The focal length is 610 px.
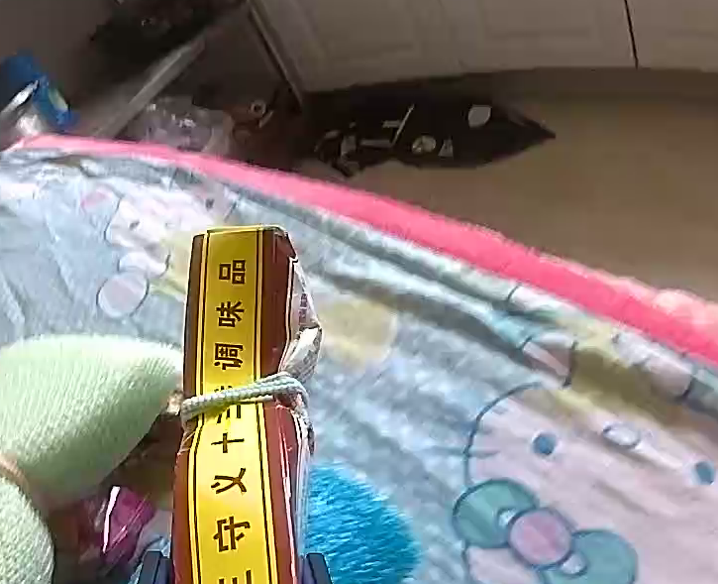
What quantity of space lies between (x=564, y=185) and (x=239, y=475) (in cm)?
115.4

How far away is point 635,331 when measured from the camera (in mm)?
175

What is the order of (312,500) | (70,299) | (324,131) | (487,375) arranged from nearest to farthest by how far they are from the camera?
(312,500), (487,375), (70,299), (324,131)

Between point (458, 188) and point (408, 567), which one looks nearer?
point (408, 567)

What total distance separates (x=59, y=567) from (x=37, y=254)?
24.8cm

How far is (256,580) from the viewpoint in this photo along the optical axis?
0.093 metres

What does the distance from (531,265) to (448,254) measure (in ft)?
0.103

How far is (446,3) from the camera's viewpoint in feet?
4.120

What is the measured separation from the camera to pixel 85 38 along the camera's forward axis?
1.357 metres

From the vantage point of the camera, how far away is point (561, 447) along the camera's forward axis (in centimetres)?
15.9

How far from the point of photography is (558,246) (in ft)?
3.420

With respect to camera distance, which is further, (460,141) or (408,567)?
(460,141)

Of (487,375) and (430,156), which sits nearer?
(487,375)

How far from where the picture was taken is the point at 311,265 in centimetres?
24.6

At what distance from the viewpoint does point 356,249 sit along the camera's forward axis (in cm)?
24.4

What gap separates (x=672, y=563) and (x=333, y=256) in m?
0.168

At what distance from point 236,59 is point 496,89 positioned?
0.649 meters

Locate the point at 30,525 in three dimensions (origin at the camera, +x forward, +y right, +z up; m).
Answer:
(0.134, -0.086, -0.059)

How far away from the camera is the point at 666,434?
0.493ft

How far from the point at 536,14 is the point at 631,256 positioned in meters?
0.587

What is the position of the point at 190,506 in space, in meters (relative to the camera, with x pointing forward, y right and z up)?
(0.106, -0.031, -0.040)

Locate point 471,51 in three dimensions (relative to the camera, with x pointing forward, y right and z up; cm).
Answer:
(133.1, 27.9, 56.6)

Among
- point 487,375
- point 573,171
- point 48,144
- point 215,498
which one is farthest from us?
point 573,171
